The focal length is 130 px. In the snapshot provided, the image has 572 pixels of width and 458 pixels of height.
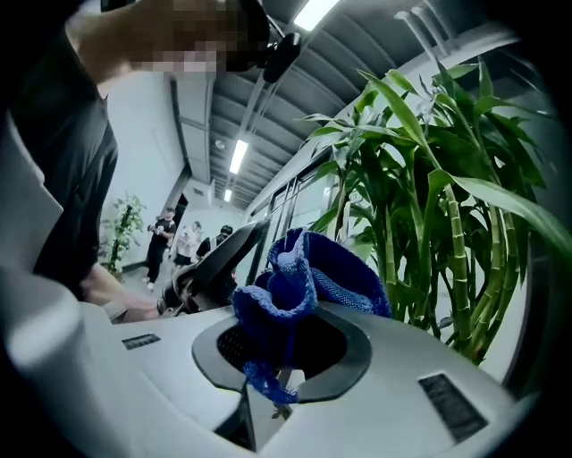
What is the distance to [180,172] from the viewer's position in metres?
3.662

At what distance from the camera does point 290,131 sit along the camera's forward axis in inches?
95.08

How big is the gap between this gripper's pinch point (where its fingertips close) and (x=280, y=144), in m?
3.374

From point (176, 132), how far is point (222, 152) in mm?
1382

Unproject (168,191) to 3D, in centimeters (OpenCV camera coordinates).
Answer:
(-366.8, -118.7, 342.5)

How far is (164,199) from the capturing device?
332.6 centimetres

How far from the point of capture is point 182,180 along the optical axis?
12.602 feet

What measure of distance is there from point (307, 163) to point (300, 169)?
17.4 centimetres

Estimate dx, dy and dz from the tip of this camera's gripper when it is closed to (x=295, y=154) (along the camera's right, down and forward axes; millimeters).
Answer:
(249, -1852, 2898)

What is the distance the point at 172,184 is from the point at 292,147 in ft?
12.655

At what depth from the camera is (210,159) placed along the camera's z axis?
381.2cm

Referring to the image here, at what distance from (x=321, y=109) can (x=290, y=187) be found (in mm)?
1520

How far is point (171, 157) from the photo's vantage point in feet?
9.182

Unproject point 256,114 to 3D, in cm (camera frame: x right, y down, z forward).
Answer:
(-54.0, -219.0, 212.0)

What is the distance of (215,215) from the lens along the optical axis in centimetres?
536.1

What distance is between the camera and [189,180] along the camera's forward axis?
419.8 cm

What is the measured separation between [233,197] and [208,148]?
2570 millimetres

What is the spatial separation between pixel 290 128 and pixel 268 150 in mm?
910

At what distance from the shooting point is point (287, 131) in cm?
241.0

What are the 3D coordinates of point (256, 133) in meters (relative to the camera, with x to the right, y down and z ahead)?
(-0.629, -2.132, 2.631)
